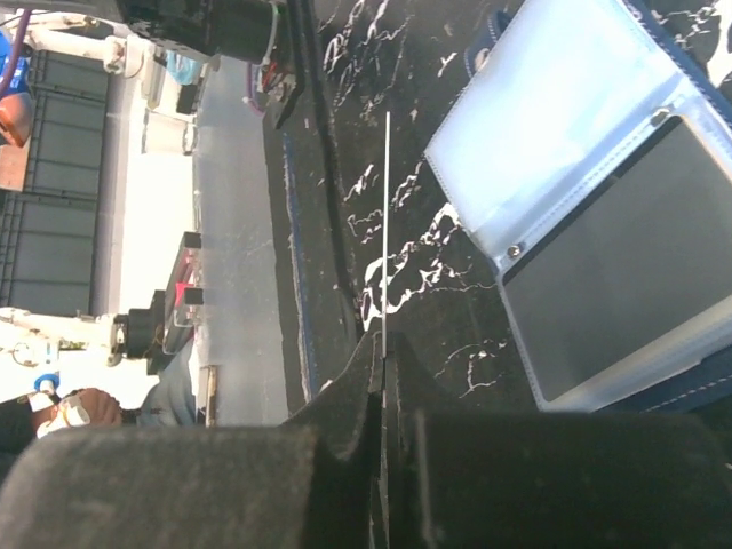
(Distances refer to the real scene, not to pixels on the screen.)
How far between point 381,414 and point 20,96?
309.0 cm

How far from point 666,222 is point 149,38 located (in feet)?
1.576

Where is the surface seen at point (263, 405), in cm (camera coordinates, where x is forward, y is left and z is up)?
(50.6, 10.3, -13.2)

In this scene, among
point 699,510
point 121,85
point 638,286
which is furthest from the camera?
point 121,85

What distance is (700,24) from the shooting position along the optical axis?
0.143 m

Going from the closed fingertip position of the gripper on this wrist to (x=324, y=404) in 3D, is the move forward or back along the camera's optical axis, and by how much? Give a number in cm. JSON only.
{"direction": "back", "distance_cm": 6.0}

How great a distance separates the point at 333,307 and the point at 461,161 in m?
0.192

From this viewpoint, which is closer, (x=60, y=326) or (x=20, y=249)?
(x=60, y=326)

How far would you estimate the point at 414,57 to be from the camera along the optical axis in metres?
0.289

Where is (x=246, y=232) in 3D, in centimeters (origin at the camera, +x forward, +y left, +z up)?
(60.9, 14.4, 5.0)

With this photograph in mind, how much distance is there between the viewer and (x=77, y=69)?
2708 millimetres

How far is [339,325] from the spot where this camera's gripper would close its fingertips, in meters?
0.220

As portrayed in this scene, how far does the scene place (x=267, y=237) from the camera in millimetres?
528

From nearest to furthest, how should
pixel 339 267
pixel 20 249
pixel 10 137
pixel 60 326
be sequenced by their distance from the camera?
pixel 339 267, pixel 60 326, pixel 20 249, pixel 10 137

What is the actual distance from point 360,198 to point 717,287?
244 millimetres

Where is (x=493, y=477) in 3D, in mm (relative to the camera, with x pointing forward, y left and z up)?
(31, -8, -13)

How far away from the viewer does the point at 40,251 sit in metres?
2.200

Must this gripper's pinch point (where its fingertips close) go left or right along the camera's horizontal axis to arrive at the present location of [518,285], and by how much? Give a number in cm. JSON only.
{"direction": "right", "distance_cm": 5.2}

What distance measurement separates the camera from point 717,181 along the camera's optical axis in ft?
0.409

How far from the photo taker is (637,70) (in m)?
0.149

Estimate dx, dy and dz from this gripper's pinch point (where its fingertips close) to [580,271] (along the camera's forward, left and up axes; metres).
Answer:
(0.012, -0.065, 0.022)

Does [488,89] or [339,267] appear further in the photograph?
[339,267]

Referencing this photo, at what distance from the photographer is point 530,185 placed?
184 millimetres

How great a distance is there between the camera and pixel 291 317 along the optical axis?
0.445 metres

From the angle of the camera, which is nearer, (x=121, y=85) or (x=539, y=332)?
(x=539, y=332)

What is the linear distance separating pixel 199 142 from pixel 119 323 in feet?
1.395

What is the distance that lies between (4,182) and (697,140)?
2.771 metres
